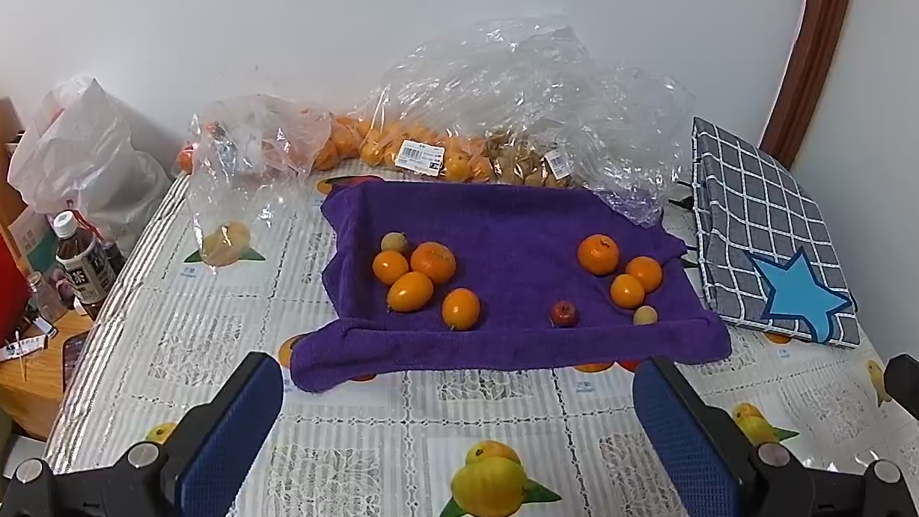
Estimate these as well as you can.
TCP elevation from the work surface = 207 mm
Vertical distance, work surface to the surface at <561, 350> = 17 mm
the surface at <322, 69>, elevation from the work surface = 93 mm
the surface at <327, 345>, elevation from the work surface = 33 mm
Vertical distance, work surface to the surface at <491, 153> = 26 mm
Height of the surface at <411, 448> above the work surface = 0 mm
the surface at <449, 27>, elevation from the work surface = 160 mm
